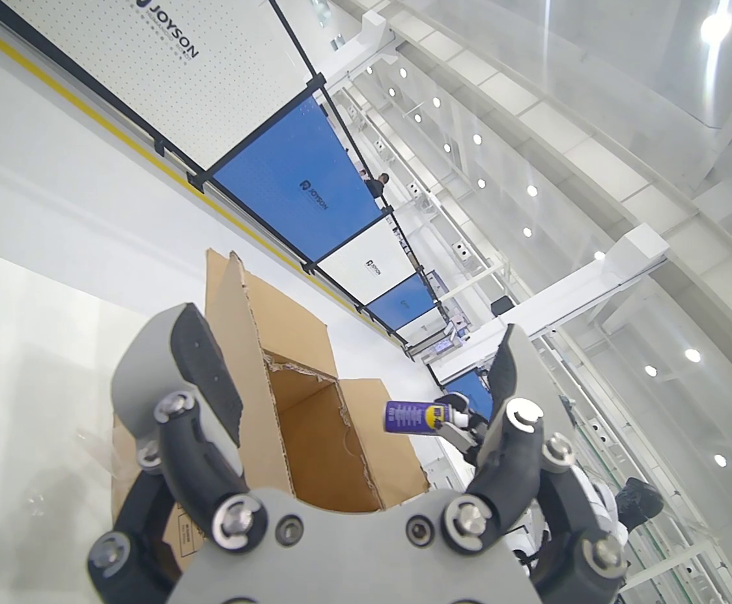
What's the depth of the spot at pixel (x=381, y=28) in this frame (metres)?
The depth is 8.594m.

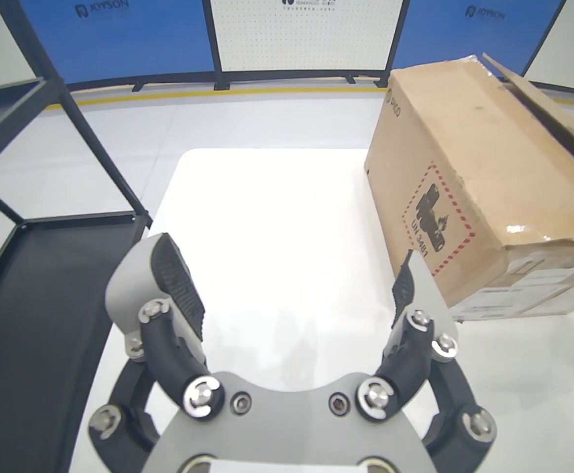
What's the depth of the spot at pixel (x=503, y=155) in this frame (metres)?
The depth is 0.196m.

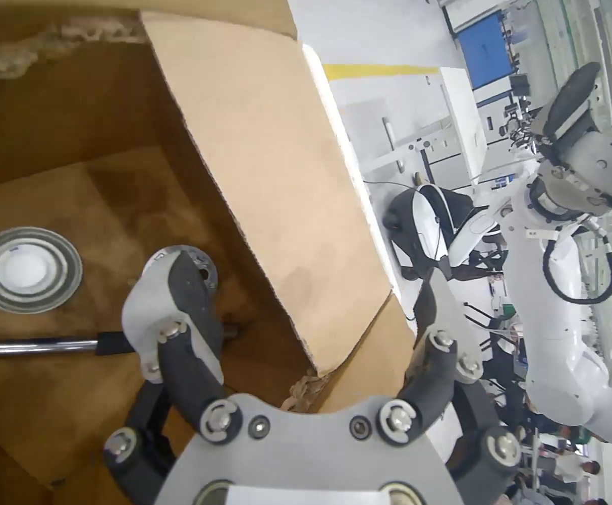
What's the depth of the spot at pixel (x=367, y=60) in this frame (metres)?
The depth is 2.045m.

